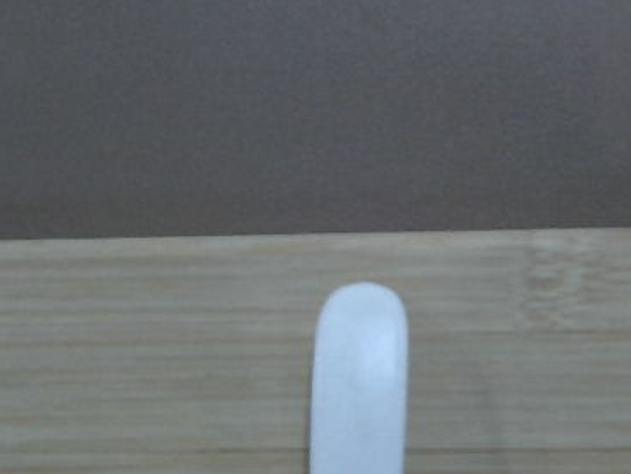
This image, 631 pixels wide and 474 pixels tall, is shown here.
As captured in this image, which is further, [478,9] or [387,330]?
[478,9]

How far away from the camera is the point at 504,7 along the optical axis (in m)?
0.17

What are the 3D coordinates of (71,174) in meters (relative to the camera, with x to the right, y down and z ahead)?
(-0.053, -0.014, 0.176)

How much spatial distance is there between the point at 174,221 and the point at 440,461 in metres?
0.07

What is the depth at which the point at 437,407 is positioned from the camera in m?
0.15

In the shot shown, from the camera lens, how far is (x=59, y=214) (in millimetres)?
176

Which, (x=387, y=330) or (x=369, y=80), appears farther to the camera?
(x=369, y=80)

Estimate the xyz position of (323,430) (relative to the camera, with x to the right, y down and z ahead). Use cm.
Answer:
(0.1, 3.6, 14.8)

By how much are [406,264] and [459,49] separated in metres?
0.05

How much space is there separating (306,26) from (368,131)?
0.088 feet

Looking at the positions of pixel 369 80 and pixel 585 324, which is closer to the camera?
pixel 585 324

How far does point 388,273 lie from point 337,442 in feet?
0.11

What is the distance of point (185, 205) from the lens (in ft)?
0.57

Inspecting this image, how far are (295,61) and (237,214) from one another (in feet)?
0.12

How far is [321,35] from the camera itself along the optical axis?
17.3 cm

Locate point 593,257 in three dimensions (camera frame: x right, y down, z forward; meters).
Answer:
(0.054, 0.004, 0.152)

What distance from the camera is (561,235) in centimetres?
15.3

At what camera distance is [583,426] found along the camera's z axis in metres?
0.15

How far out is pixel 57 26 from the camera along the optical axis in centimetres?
17.7

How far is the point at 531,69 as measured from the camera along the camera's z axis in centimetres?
16.9

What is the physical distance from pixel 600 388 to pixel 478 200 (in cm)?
4.6
